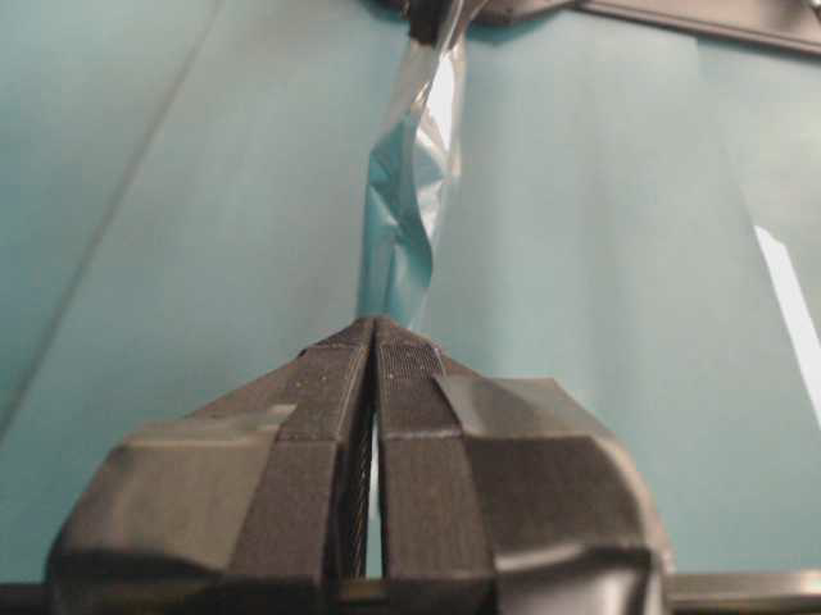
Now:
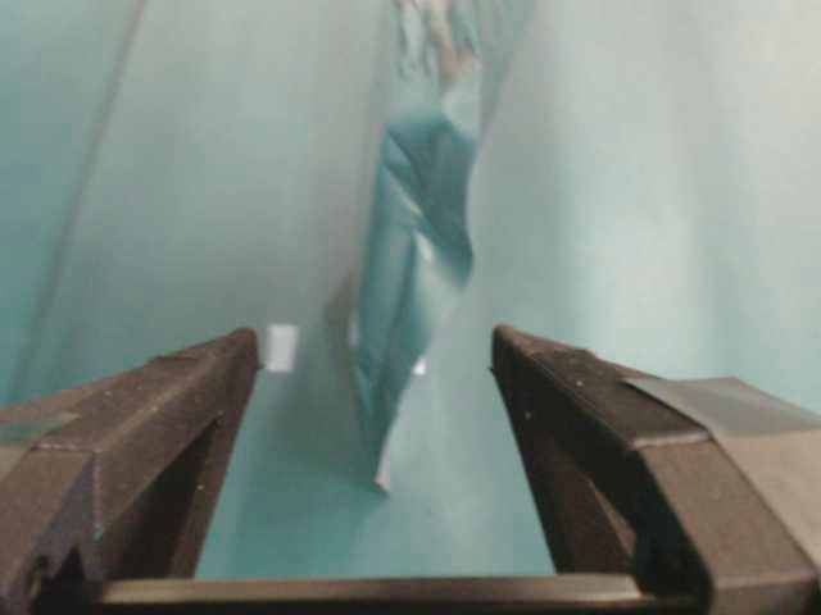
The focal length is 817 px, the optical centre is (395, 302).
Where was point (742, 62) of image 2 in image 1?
[657, 268]
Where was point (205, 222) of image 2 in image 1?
[205, 322]
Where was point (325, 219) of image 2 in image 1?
[307, 337]
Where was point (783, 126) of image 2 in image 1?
[684, 324]
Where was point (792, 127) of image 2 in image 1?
[690, 326]
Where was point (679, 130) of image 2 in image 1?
[602, 313]
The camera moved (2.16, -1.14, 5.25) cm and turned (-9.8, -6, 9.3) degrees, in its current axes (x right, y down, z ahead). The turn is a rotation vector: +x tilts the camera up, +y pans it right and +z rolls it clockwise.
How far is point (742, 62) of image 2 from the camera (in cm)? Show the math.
Same point in image 1: (657, 268)
Lens distortion: small
With the camera's turn undone = (657, 268) rotated by (9.8, 6, -9.3) degrees = (742, 69)
Disparity in y = 69 - 62 = 7 px, too small to triangulate
Depth ~ 33.2 cm
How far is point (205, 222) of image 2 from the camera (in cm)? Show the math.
Same point in image 1: (205, 322)
Lens distortion: small
With the camera's turn undone = (205, 322) rotated by (9.8, 6, -9.3) degrees = (286, 206)
Disparity in x = 286 - 205 = 81 px
Pixels from centre = 286 - 395 = -109 px
Depth = (focal length * move right - pixels from centre * move ahead) / disparity = (817 * 2.16 - (-109) * 5.25) / 81 = (1764.72 - (-572.25)) / 81 = 2336.97 / 81 = 28.9 cm
